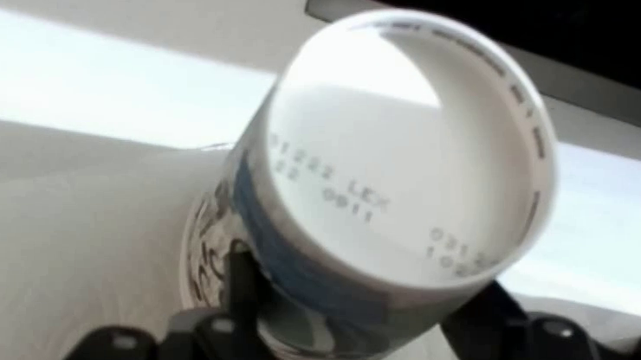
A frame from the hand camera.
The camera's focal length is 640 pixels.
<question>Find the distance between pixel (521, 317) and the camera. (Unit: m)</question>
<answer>0.137 m</answer>
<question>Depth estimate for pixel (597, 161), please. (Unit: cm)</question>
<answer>29.6 cm</answer>
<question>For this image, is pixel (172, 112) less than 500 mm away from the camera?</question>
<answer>yes</answer>
